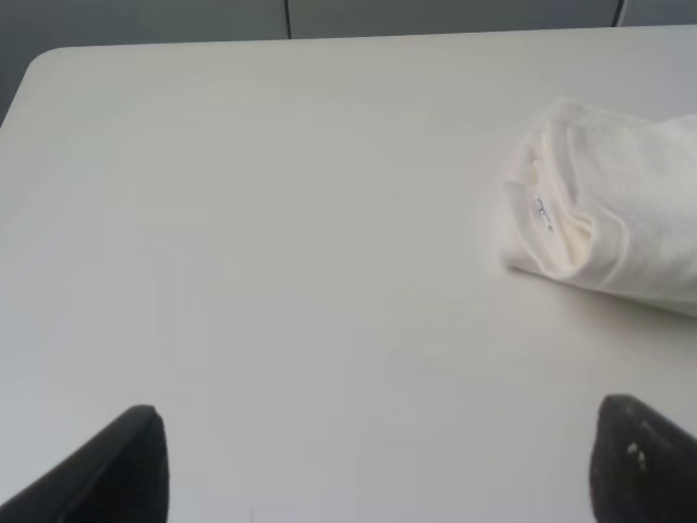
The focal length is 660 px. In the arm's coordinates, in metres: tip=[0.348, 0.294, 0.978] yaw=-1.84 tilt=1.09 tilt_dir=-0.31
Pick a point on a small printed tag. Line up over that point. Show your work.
Small printed tag: at (541, 208)
Where the gripper would land: below the picture
Error right in the picture: about 0.150 m
Error up in the picture: about 0.273 m
Picture right, in the arm's axes = (cos(yaw), sin(yaw)) = (cos(-1.84), sin(-1.84)) = (-0.266, -0.964)
Picture up, in the arm's axes = (-sin(yaw), cos(yaw)) = (0.964, -0.266)
Move = error right * picture right + error up * picture up = 0.150 * (-0.266, -0.964) + 0.273 * (0.964, -0.266) = (0.223, -0.217) m
New position = tip + move = (0.348, 0.294) + (0.223, -0.217) = (0.571, 0.077) m
Length of the move = sqrt(0.223^2 + (-0.217)^2) = 0.311 m
Lined up before the move (within 0.02 m)? 0.311 >= 0.02, so no
